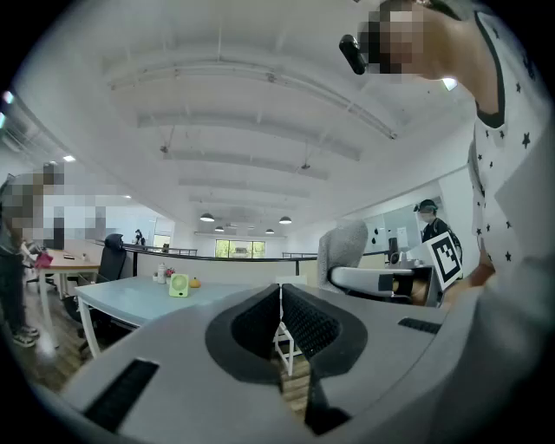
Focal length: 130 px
Prompt: Relative to the point seen at (178, 286), how far back does point (166, 206) sit?
Response: 2.94 meters

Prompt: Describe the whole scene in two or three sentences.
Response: A large white room with a high beamed ceiling is seen through a fisheye lens, with the grey and black gripper in the foreground. A pale table with a small bright green object on it stands to the left, near a dark office chair. A person in a white top with dark stars is close on the right, and other people stand farther back.

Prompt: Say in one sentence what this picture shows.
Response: A wide fisheye view from a gripper shows a bright, open office space with tables, chairs and several people.

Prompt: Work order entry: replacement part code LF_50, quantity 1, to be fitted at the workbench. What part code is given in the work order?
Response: LF_50

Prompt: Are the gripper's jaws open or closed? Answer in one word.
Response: Open

